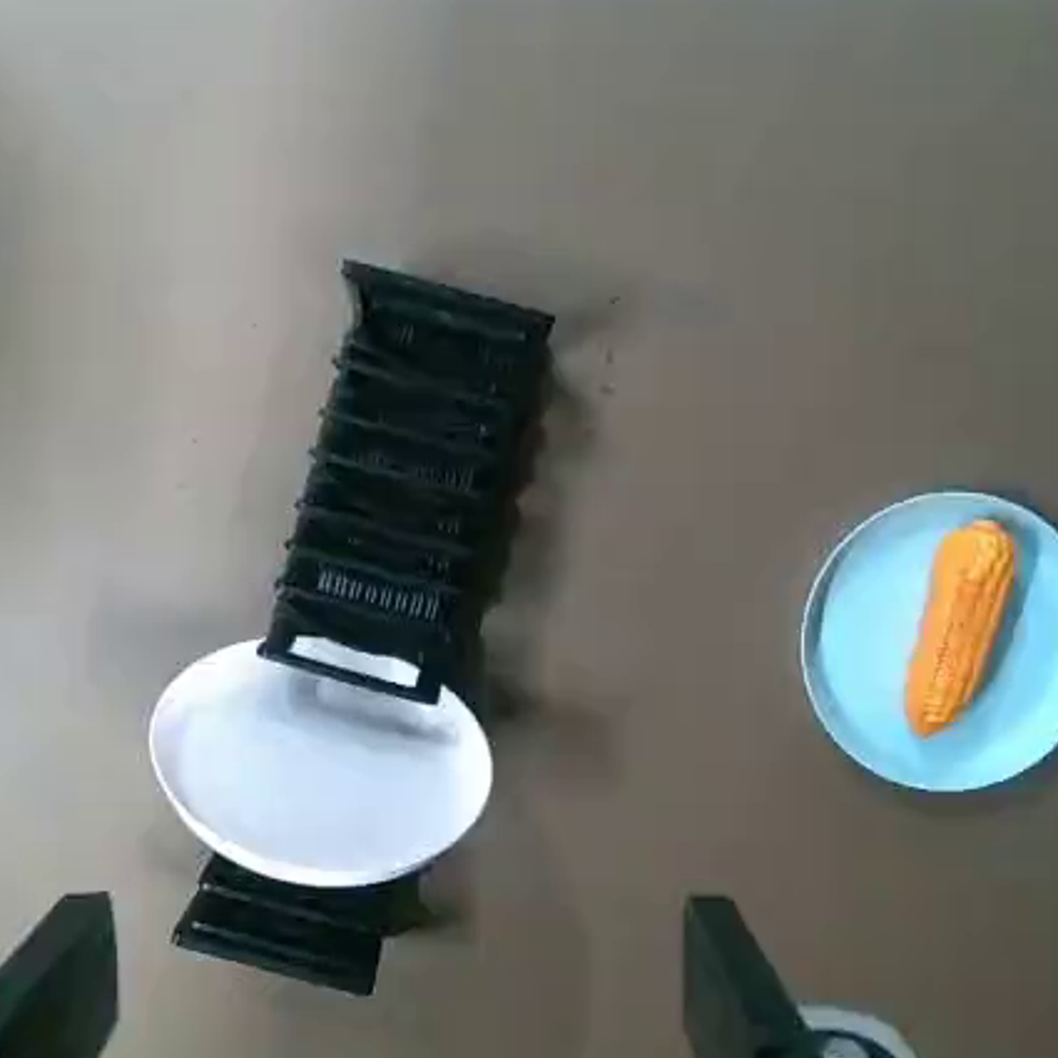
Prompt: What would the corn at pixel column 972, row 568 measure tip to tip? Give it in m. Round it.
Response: 0.13 m

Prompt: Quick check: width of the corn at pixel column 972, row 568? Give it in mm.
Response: 41 mm

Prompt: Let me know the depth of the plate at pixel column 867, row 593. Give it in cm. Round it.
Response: 60 cm

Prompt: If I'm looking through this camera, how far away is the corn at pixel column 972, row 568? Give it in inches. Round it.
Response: 22 in

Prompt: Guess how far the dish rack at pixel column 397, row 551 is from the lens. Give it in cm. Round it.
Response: 58 cm

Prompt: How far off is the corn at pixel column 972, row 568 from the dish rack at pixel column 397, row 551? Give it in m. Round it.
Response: 0.34 m

